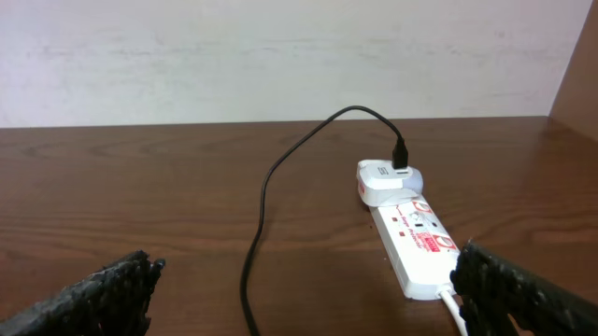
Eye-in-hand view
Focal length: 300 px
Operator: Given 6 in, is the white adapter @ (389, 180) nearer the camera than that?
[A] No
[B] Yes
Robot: A
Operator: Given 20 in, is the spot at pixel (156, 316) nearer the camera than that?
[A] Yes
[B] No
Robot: A
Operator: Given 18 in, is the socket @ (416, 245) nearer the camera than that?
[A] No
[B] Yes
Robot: B
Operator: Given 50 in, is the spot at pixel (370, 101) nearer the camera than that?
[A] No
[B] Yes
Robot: B
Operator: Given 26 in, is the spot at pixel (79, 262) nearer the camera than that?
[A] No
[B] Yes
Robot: B
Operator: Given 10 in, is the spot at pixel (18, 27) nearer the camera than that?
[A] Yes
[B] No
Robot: B
